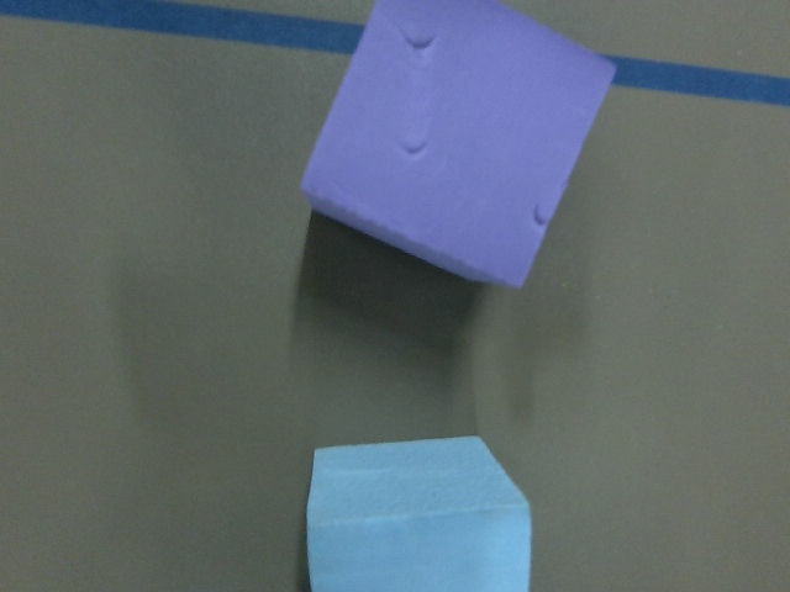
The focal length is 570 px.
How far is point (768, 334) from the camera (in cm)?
21.8
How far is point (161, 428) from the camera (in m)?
0.196
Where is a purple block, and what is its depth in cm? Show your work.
Pixel: (459, 122)
Opposite edges: (344, 79), (568, 177)
Apparent size = √((568 - 344)² + (177 - 79)²) = 244 px
Physical size ≈ 6.0 cm
Depth = focal length · physical size / apparent size = 570 · 6.0 / 244 = 14.0 cm
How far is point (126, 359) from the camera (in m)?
0.193
